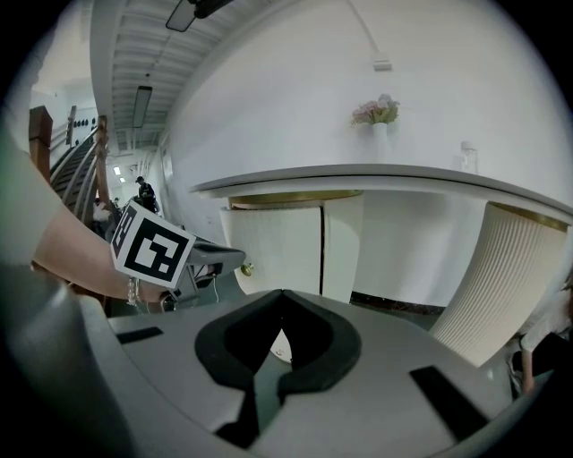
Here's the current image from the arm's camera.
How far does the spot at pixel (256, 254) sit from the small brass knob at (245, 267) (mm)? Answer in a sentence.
Between the small brass knob at (245, 267) and the spot at pixel (256, 254), the distance is 46 millimetres.
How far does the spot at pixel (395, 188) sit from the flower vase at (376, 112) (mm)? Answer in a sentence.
Between the flower vase at (376, 112) and the spot at pixel (395, 188), the distance is 487 millimetres.
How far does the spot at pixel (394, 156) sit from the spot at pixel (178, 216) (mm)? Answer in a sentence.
Between the spot at pixel (178, 216) and the spot at pixel (394, 156), the distance is 3364 millimetres.
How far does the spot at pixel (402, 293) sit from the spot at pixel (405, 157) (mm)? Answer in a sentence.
Between the spot at pixel (405, 157) and the spot at pixel (402, 293), the distance is 727 millimetres.
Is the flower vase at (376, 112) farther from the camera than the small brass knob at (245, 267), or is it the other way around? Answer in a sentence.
Checking the flower vase at (376, 112) against the small brass knob at (245, 267), the farther from the camera turns out to be the flower vase.
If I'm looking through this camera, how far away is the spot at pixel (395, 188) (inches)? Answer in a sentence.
The estimated depth of the spot at pixel (395, 188) from the camera is 4.8 inches.
